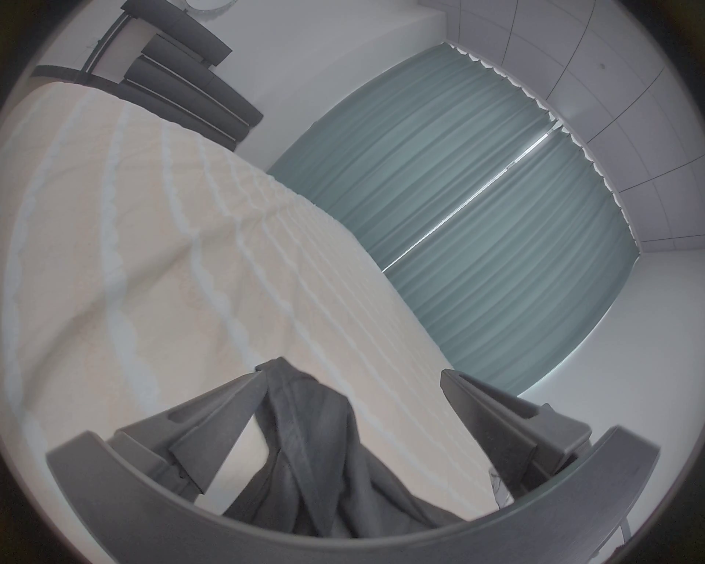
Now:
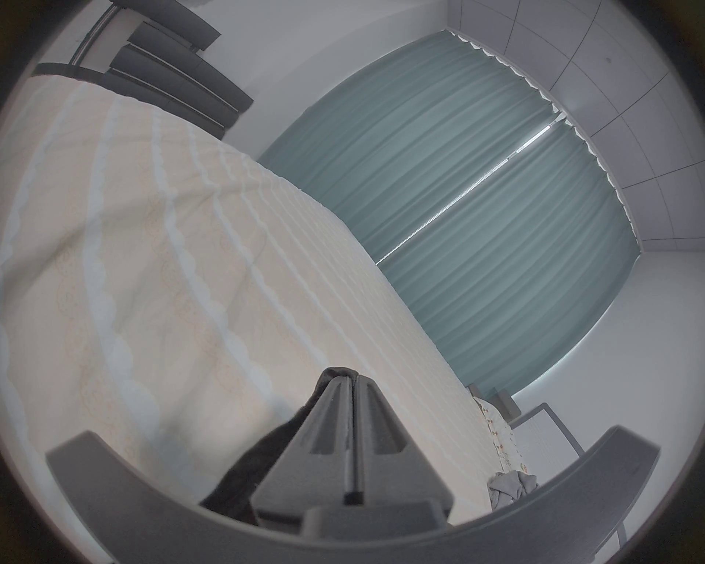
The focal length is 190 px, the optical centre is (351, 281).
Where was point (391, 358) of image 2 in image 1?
[401, 352]
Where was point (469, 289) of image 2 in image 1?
[472, 294]
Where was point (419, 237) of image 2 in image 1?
[423, 245]
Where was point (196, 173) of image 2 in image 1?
[244, 201]
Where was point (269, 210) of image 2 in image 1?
[298, 229]
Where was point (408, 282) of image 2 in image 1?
[413, 288]
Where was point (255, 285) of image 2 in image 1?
[304, 291]
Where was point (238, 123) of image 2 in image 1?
[249, 137]
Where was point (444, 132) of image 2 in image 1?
[444, 144]
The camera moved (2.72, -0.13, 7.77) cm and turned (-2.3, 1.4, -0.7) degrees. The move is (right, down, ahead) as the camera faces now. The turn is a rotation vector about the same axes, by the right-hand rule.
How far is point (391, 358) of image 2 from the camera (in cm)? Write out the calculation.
Match in image 1: (401, 352)
Lens distortion: small
Without the rotation = (401, 352) rotated by (2.3, -1.4, 0.7) degrees = (395, 344)
Disparity in y = 344 - 358 = -14 px
Pixels from centre = 344 - 281 = 63 px
Depth = (focal length × move down - pixels from centre × move ahead) / disparity = (190 × (-0.13) - 63 × 7.77) / (-14) = (-24.7 - 489.51) / (-14) = -514.21 / (-14) = 36.7 cm
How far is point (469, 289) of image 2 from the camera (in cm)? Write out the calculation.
Match in image 1: (472, 294)
Lens distortion: too large to triangulate
Estimated depth ≈ 128.7 cm
